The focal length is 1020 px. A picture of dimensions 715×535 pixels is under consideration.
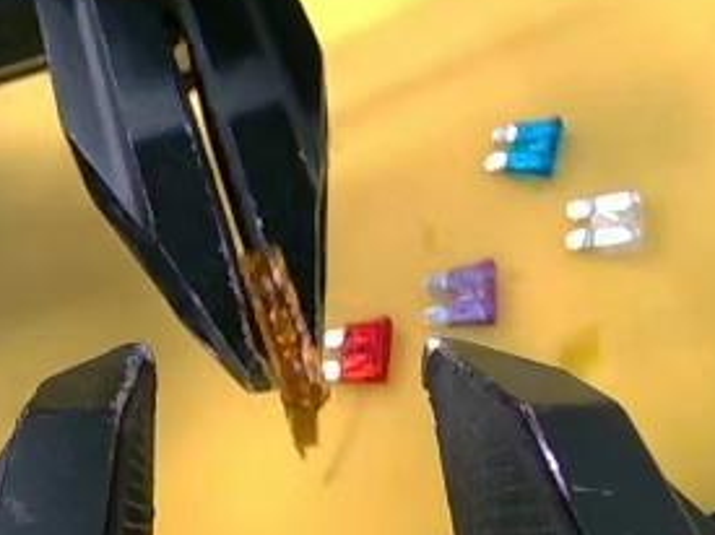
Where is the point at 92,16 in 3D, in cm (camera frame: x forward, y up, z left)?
(13.6, 3.4, 3.6)

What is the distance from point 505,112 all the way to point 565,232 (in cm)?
4.9

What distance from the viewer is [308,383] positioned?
12.3 centimetres

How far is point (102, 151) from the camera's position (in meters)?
0.126

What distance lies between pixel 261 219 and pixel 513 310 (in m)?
0.155

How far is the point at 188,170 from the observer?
12.2cm

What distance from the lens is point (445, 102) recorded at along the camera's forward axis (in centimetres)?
32.1

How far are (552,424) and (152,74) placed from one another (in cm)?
7.6

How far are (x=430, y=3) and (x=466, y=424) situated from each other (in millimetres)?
275

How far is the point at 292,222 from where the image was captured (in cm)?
12.5

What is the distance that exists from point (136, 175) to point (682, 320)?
0.170 meters

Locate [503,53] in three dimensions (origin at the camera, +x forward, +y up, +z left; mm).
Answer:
(326, 67, -44)

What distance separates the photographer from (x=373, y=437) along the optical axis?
0.258m

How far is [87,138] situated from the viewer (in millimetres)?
127

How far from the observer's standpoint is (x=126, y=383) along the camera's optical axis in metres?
0.082

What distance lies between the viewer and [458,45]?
1.095 ft

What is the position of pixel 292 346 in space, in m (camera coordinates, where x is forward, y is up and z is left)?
(0.116, -0.009, 0.008)
